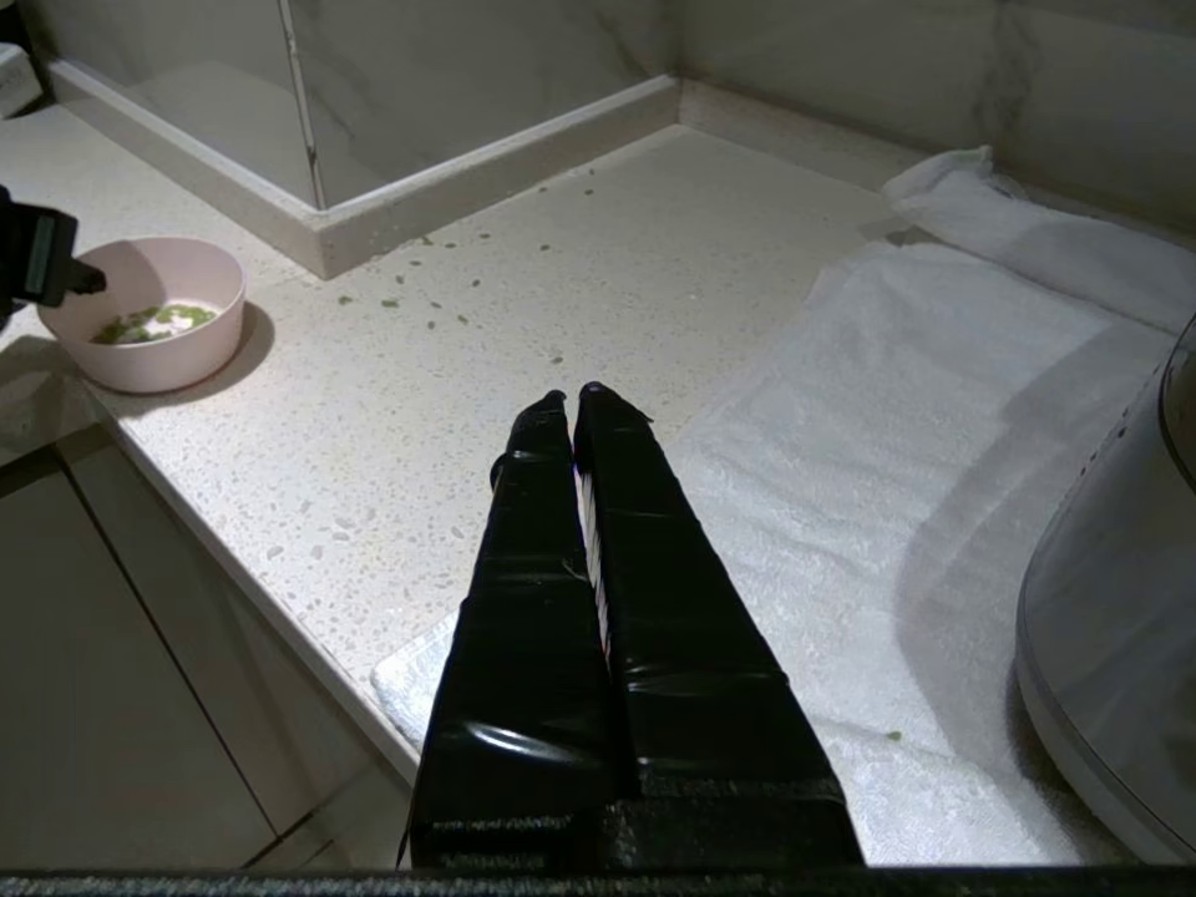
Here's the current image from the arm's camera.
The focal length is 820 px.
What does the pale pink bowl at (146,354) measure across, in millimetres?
about 118 mm
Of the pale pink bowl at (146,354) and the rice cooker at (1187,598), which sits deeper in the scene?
the pale pink bowl
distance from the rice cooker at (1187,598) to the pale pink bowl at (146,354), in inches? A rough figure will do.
about 19 in
